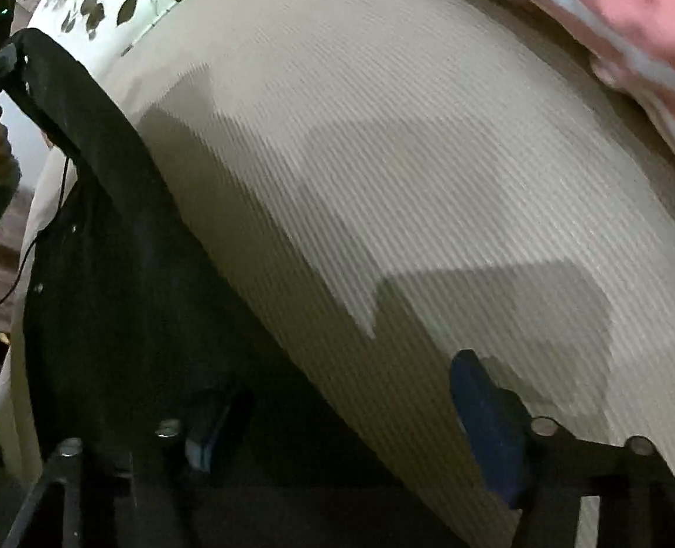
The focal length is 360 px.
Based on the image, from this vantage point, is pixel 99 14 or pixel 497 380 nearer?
pixel 497 380

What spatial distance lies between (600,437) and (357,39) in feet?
0.80

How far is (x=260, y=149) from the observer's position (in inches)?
7.95

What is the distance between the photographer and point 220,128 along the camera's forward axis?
0.750 ft

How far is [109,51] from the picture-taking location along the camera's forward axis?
1.374 feet

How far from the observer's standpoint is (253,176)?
0.650 feet

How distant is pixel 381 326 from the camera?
0.464ft

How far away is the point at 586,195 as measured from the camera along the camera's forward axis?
11.5 cm

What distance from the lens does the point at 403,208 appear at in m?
0.15

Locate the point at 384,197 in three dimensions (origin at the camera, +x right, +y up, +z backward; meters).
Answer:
(0.021, 0.034, -0.156)

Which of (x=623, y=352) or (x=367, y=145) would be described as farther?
(x=367, y=145)

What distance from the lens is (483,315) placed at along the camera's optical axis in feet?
0.41

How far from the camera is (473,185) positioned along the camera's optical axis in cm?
13.9

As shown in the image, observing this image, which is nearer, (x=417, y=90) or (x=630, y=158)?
(x=630, y=158)

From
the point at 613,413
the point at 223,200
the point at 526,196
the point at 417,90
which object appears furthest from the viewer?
the point at 223,200

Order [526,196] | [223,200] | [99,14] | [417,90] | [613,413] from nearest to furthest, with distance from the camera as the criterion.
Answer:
1. [613,413]
2. [526,196]
3. [417,90]
4. [223,200]
5. [99,14]

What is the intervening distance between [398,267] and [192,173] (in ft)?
0.53

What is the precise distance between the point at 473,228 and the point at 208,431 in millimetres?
116

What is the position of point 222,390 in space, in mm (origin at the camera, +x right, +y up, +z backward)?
(-33, -34, -98)

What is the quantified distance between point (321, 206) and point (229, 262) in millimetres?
58

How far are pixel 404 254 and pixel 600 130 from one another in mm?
104

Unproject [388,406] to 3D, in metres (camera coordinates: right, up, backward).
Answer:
(0.019, -0.051, -0.131)
